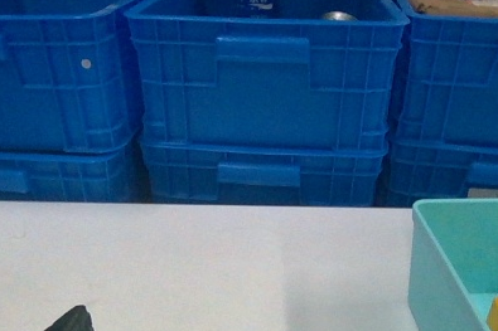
1. What side-to-side motion aligns the claw with the blue box at x=440, y=272? Measure in inches.
It comes to 4.9 inches to the right.
2. What's the camera depth reading for the blue box at x=440, y=272? Measure in inches.
Its depth is about 14.7 inches.
